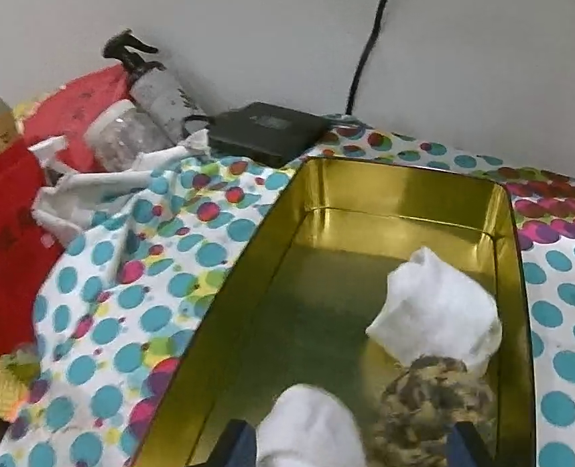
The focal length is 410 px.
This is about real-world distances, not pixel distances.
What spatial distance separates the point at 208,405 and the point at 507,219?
0.731 feet

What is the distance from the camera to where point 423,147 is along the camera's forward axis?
0.44 meters

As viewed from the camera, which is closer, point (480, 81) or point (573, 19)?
point (573, 19)

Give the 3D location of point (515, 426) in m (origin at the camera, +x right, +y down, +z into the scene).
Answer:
(0.101, 0.083, 0.148)

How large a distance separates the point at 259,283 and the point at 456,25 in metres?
0.33

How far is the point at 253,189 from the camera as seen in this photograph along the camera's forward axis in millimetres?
388

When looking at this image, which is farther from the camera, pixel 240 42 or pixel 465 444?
pixel 240 42

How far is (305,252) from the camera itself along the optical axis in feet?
0.99

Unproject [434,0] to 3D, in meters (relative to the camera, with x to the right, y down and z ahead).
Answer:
(0.136, -0.248, 0.356)

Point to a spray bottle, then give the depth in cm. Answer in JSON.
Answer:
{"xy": [149, 82], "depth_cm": 47.5}

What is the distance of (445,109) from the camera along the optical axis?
1.384 feet

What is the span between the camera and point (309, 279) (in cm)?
28.0

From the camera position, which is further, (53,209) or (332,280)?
(53,209)

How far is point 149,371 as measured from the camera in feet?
0.78

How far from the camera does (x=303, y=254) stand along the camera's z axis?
30.1 cm

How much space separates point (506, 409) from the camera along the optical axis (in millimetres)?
166

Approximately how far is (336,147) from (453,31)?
18.2 cm

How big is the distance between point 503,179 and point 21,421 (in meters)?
0.47

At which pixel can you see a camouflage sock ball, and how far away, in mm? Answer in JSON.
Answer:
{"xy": [434, 417], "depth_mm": 142}

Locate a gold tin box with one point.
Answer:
[503,256]
